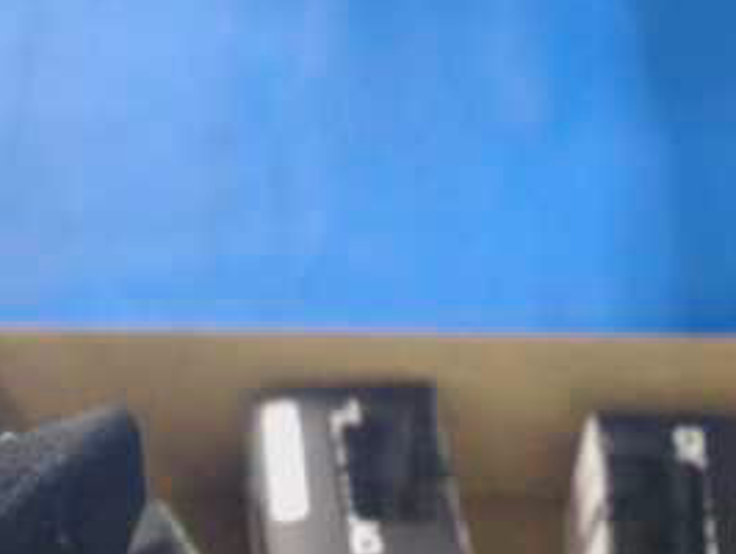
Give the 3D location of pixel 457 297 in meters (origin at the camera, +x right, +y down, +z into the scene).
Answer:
(0.027, 0.006, 0.548)

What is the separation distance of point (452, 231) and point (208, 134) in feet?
0.286

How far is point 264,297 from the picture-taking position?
54.5cm

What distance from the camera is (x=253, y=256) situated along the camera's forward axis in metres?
0.555

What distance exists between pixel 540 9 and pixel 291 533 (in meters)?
0.272

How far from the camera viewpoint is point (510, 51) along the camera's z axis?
24.52 inches

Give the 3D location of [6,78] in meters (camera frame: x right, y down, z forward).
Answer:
(-0.119, -0.065, 0.604)

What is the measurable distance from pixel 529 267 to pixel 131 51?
15.9 centimetres

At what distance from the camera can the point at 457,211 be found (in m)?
0.572

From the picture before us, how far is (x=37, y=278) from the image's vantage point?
0.546 metres

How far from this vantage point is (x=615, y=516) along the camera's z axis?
436 millimetres

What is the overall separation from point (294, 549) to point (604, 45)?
26.8cm

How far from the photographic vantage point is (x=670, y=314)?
21.54 inches

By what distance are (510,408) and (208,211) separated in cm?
13.9

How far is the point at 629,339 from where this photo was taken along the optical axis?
0.457 meters

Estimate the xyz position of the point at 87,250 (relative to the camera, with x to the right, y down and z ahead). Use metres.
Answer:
(-0.086, -0.008, 0.554)

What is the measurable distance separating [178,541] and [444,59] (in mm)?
247

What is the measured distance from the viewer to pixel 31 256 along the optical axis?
1.810ft
